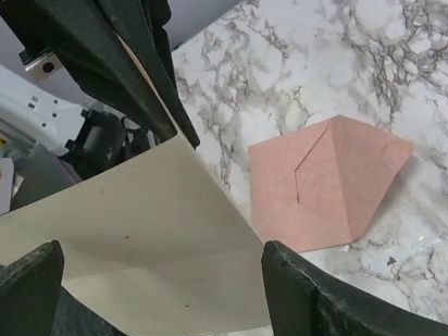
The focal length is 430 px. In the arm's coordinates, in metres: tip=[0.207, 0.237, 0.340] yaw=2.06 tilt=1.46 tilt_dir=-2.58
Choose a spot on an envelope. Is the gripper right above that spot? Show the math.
Envelope: at (322, 177)
Spot straight below the gripper: (160, 250)
Gap right in the picture ~ 0.003 m
Gap up in the picture ~ 0.220 m
Picture right, in the arm's axes = (cos(yaw), sin(yaw)) = (cos(2.06), sin(2.06)) = (-0.470, 0.883)
Picture up, in the arm's axes = (-sin(yaw), cos(yaw)) = (-0.883, -0.470)
Move = gap right * picture right + gap up * picture up = 0.003 * (-0.470, 0.883) + 0.220 * (-0.883, -0.470) = (-0.196, -0.101) m
New position = tip + move = (0.207, 0.237) + (-0.196, -0.101) = (0.011, 0.136) m
Length of the move = sqrt((-0.196)**2 + (-0.101)**2) = 0.220 m
Lined up (within 0.02 m)? 0.220 >= 0.02, so no
